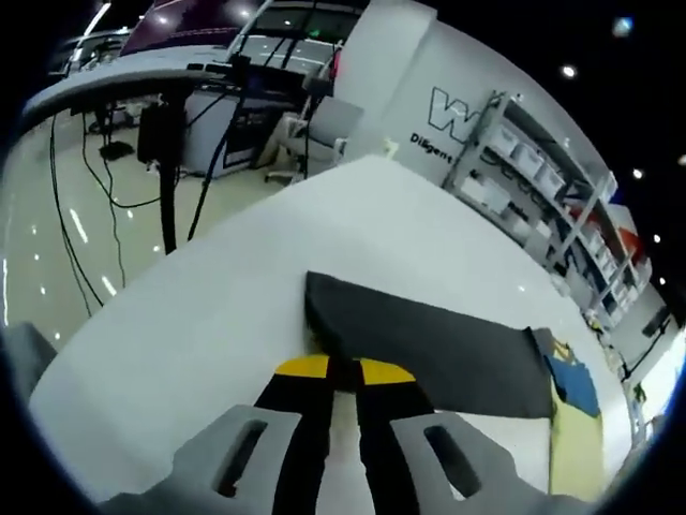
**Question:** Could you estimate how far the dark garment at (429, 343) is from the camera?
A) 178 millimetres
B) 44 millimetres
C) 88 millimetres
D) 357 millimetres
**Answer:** A

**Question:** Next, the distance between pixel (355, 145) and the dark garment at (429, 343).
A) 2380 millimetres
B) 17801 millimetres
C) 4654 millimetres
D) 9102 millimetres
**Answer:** A

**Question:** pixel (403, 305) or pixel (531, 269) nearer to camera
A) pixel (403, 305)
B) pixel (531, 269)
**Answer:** A

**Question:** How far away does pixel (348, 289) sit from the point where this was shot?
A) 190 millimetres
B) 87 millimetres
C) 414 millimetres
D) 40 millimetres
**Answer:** A

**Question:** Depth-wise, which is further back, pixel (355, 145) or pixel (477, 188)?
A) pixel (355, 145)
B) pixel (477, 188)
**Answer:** A

